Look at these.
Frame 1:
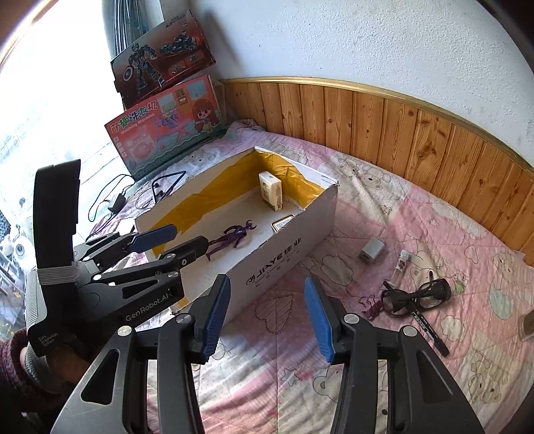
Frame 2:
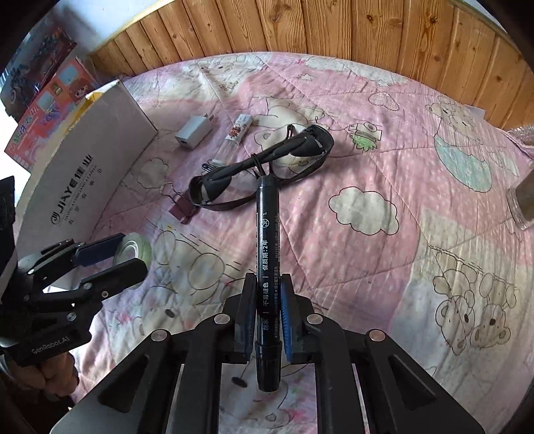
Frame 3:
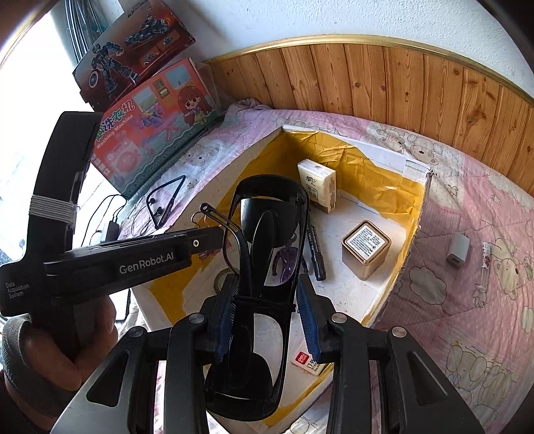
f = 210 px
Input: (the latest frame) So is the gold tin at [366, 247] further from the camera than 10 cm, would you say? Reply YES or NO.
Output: YES
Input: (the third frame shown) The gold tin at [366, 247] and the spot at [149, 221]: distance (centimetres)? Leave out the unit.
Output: 47.2
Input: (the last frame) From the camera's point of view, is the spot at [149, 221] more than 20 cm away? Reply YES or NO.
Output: YES
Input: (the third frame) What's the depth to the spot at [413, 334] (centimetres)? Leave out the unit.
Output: 17.7
